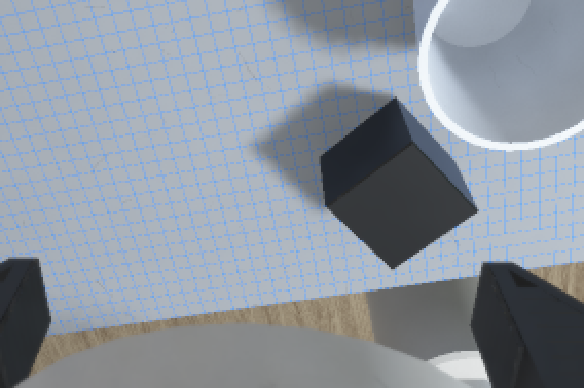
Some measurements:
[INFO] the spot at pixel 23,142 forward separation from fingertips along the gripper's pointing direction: 0.196 m
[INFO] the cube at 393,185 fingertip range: 0.171 m
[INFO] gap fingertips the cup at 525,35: 0.213 m
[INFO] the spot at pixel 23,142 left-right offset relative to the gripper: 0.121 m left
